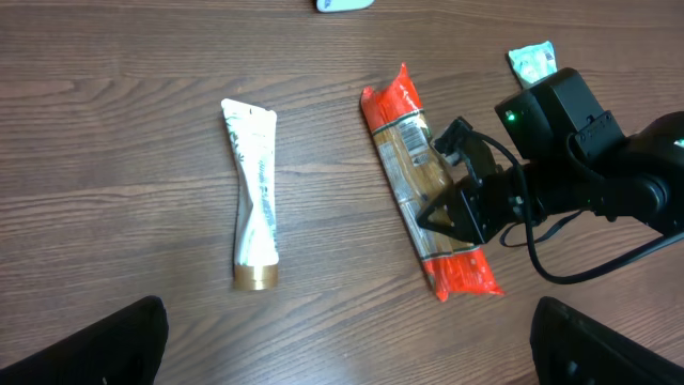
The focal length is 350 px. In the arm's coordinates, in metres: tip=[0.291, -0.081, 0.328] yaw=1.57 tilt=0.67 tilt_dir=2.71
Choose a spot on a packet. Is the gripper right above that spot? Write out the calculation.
Packet: at (456, 268)
Going straight down, the gripper lands at: (256, 263)
Error right in the picture ≈ 0.251 m
Error up in the picture ≈ -0.009 m
Picture right, in the arm's axes = (cos(yaw), sin(yaw)) = (cos(1.57), sin(1.57)) = (0.001, 1.000)
Picture up, in the arm's axes = (-sin(yaw), cos(yaw)) = (-1.000, 0.001)
Move = error right · picture right + error up · picture up = 0.251 · (0.001, 1.000) + (-0.009) · (-1.000, 0.001) = (0.009, 0.251) m
Target = tip + move = (0.291, -0.081) + (0.009, 0.251) = (0.300, 0.170) m
Distance to move = √(0.009² + 0.251²) = 0.251 m
Lined up (within 0.02 m)? 0.251 ≥ 0.02, so no
